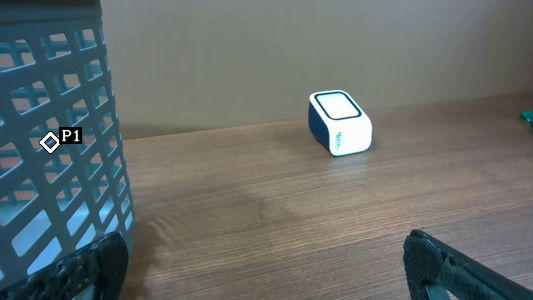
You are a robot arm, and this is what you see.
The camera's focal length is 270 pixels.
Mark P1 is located 15.6 cm from the end effector's fingertips.
